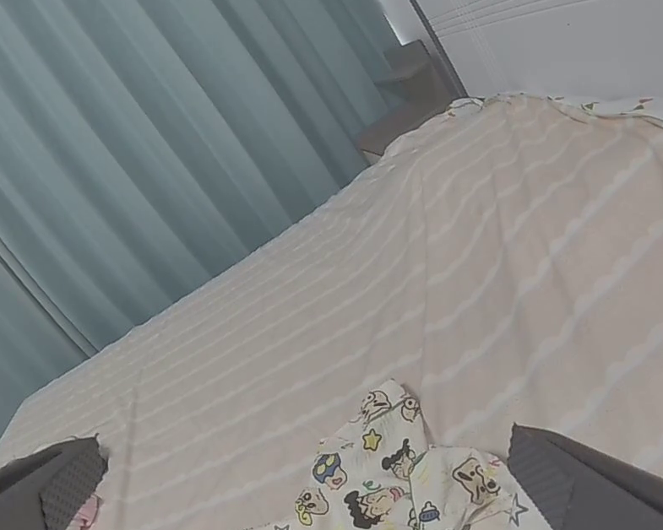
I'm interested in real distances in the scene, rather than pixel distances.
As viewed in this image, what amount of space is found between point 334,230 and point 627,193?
2.448ft

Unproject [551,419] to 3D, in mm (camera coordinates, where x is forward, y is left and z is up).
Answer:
(381, -207, -147)

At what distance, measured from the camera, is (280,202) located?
161.8cm

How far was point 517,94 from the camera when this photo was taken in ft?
2.706

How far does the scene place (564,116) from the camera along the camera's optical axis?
0.662m

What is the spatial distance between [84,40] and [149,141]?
0.434m

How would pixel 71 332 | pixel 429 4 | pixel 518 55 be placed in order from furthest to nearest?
pixel 71 332, pixel 429 4, pixel 518 55

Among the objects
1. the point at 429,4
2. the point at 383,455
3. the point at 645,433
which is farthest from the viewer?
the point at 429,4

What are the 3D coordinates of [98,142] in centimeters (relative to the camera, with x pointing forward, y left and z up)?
(137.7, 82.3, 42.7)

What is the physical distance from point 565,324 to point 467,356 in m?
0.128

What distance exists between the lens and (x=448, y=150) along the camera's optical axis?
2.728 ft

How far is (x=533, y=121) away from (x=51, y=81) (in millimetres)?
1499

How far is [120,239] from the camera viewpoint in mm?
1523

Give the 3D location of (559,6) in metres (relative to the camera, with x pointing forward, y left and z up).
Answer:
(0.676, -0.431, 0.463)

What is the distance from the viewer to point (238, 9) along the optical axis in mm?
1357

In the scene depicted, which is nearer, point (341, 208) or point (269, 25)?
point (341, 208)

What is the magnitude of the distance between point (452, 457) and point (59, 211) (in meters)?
1.580

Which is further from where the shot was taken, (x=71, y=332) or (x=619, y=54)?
(x=71, y=332)

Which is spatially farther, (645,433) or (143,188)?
(143,188)

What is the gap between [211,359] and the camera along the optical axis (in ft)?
3.040

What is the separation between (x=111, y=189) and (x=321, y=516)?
4.580ft

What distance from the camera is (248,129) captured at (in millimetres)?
1498

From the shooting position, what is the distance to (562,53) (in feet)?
2.488
